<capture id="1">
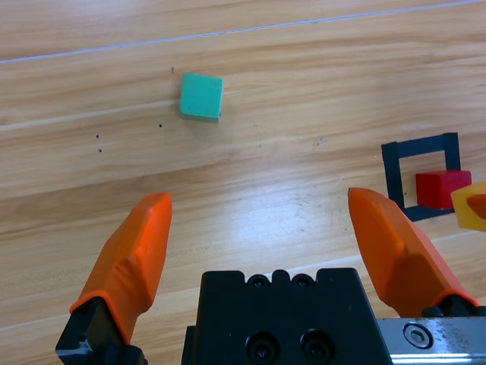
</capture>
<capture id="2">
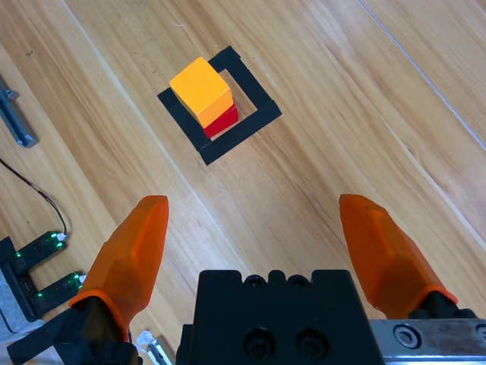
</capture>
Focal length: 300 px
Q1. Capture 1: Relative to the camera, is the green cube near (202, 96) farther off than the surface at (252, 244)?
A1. No.

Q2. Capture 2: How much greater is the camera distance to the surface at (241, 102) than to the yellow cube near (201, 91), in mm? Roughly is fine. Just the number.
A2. 81

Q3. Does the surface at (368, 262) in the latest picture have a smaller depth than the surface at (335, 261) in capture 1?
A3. Yes.

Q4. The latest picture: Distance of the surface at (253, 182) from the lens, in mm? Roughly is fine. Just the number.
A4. 327

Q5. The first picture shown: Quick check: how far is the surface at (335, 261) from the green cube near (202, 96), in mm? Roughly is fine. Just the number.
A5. 249

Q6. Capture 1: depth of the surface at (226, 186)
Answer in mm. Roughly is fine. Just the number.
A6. 348

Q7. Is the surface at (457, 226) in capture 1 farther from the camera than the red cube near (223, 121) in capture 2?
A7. Yes.

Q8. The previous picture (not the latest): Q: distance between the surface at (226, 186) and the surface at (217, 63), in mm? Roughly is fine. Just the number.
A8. 139

